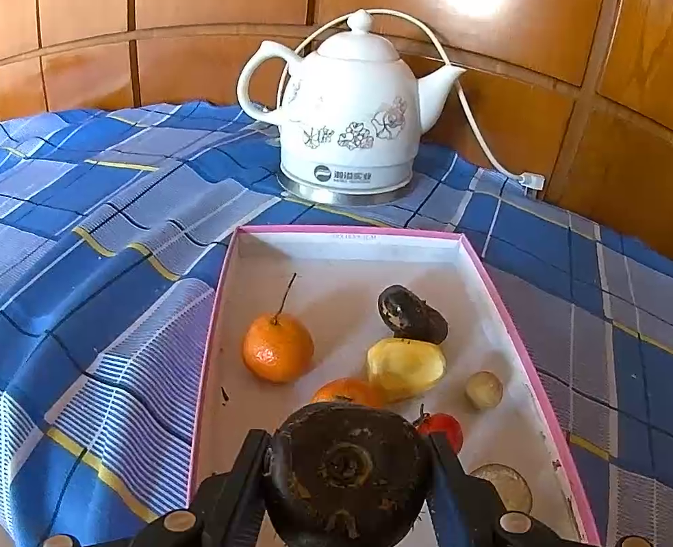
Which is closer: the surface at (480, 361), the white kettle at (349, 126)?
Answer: The surface at (480, 361) sits closer.
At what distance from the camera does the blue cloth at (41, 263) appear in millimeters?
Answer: Close to 304 millimeters.
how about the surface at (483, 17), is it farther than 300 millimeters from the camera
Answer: Yep.
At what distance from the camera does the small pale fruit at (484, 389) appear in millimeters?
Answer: That's 225 millimeters.
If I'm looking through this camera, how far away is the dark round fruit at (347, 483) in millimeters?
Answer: Approximately 88 millimeters.
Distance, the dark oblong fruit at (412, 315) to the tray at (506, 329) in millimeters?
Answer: Estimated: 66 millimeters.
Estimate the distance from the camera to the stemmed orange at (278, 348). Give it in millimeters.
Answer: It's 227 millimeters away.
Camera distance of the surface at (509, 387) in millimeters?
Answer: 246 millimeters from the camera.
